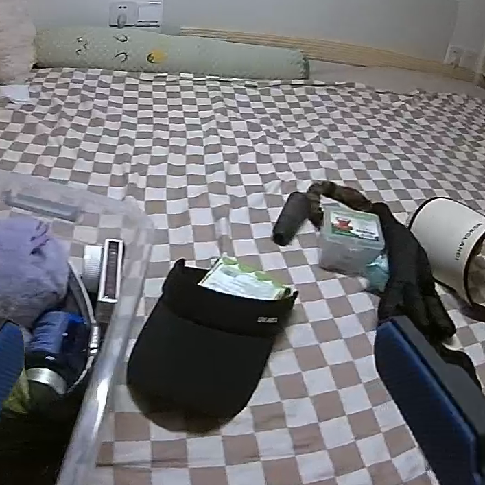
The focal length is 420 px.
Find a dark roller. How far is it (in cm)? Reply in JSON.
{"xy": [288, 214], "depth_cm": 72.6}
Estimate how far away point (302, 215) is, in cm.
73.4
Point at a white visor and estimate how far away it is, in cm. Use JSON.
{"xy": [461, 247], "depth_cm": 58.4}
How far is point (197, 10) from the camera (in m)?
1.313
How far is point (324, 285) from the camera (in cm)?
63.0
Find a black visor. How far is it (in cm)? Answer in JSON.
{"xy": [206, 348], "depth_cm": 45.9}
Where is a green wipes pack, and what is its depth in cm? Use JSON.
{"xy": [247, 279], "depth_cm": 55.5}
